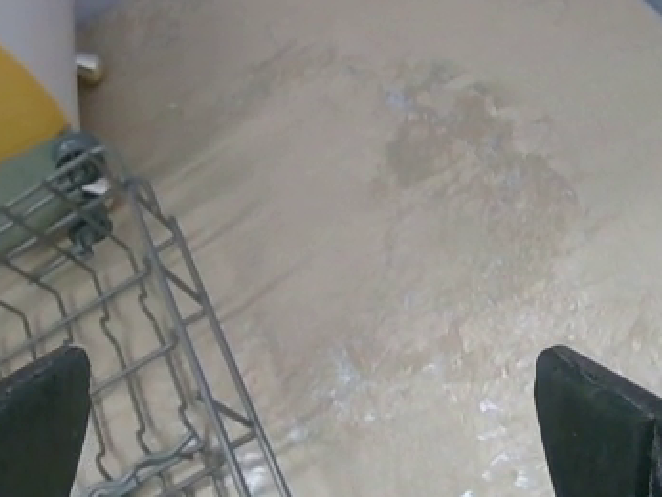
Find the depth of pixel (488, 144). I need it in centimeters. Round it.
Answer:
roughly 45 centimeters
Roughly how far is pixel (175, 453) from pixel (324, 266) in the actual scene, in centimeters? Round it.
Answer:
roughly 14 centimeters
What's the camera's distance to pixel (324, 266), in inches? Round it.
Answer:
roughly 18 inches
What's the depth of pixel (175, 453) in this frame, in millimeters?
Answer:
roughly 423 millimeters
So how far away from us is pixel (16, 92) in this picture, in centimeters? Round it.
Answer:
roughly 41 centimeters
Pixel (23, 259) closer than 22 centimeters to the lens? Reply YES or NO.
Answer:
NO
